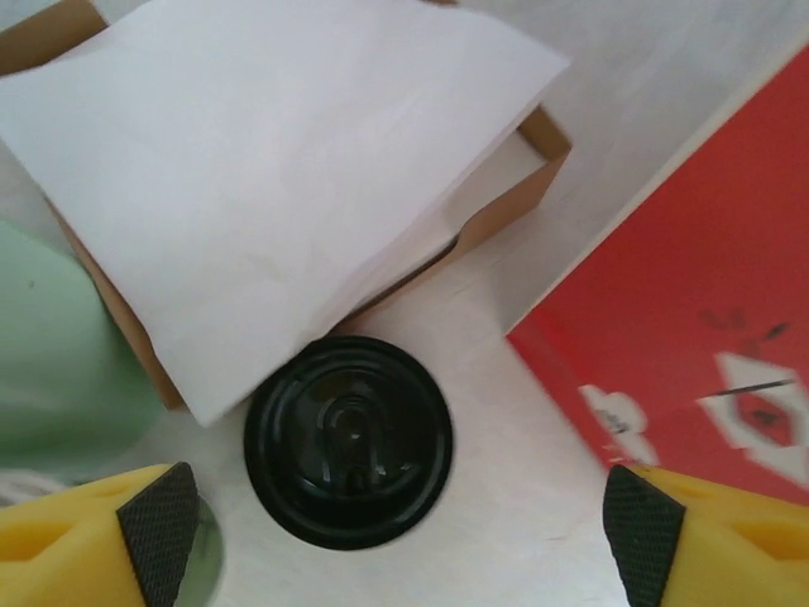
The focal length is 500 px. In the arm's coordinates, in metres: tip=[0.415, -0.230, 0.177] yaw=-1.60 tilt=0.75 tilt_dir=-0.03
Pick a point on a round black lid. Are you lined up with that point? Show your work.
Round black lid: at (348, 459)
Where the gripper would land, going straight down: (400, 470)
Gap right in the image ≈ -0.024 m
Gap up in the image ≈ 0.005 m
Image right, in the arm's axes = (cos(yaw), sin(yaw)) = (cos(-1.60), sin(-1.60)) = (-0.029, -1.000)
Image up, in the arm's axes = (-sin(yaw), cos(yaw)) = (1.000, -0.029)
Move = gap right × image right + gap up × image up = -0.024 × (-0.029, -1.000) + 0.005 × (1.000, -0.029) = (0.006, 0.024) m
Target = tip + move = (0.415, -0.230) + (0.006, 0.024) = (0.421, -0.206) m
Distance to move = √(0.006² + 0.024²) = 0.025 m
Lined up (within 0.02 m)? 0.025 ≥ 0.02, so no
